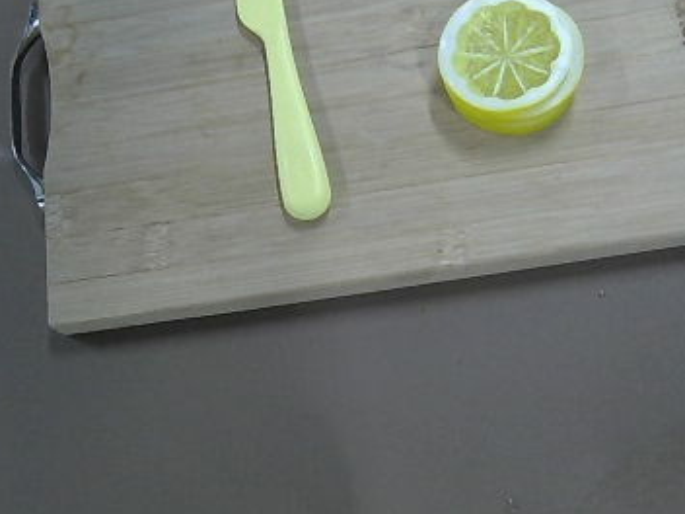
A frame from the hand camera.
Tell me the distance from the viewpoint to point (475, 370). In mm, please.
about 395 millimeters
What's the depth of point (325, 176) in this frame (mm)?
about 409 millimeters
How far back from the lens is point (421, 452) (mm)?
about 386 millimeters
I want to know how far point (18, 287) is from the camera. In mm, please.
about 434 millimeters
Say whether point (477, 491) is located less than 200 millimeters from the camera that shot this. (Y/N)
N
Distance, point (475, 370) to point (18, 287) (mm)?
about 222 millimeters
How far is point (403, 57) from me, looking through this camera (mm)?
about 430 millimeters
